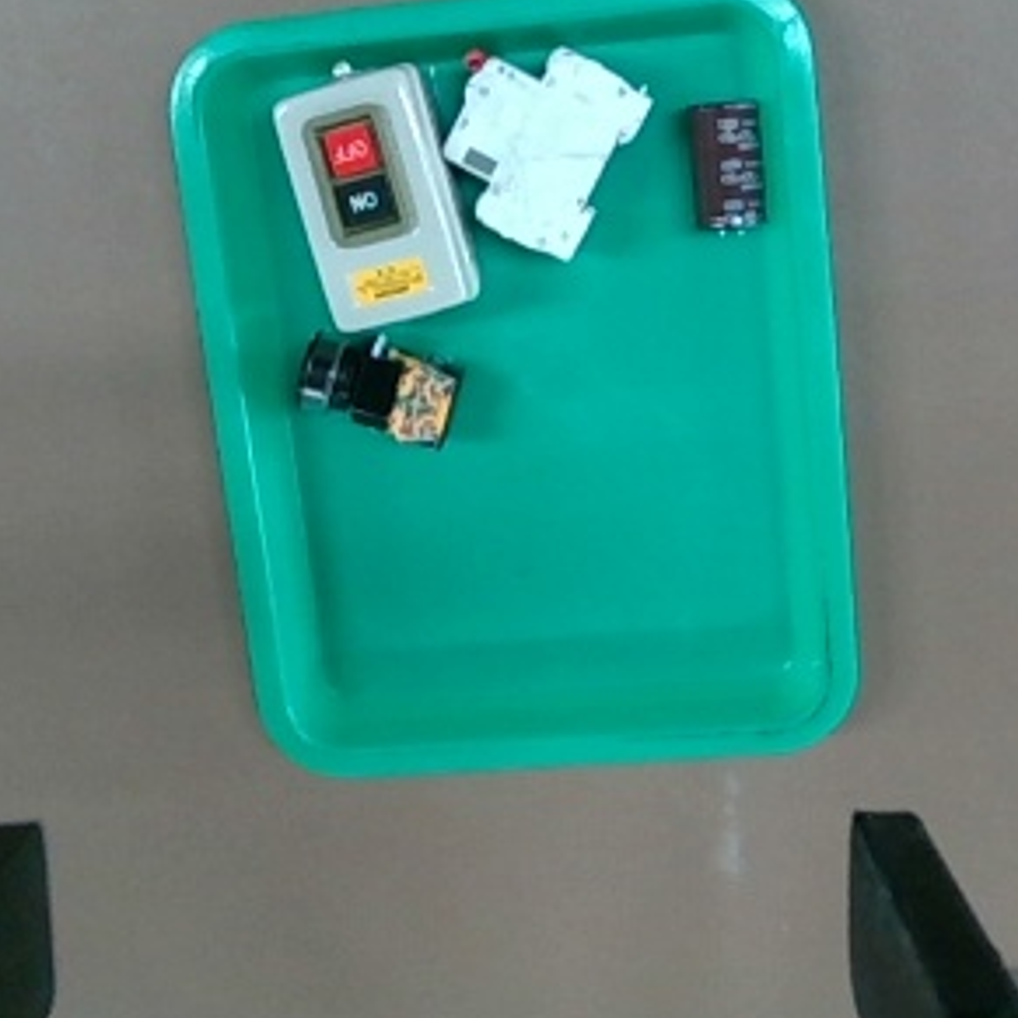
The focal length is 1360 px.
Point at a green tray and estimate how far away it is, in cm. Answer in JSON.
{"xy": [606, 578], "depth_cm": 60.7}
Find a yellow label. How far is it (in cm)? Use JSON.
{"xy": [404, 278], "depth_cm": 54.2}
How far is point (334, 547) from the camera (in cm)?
61.6
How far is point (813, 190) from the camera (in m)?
0.544
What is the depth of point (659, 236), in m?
0.577
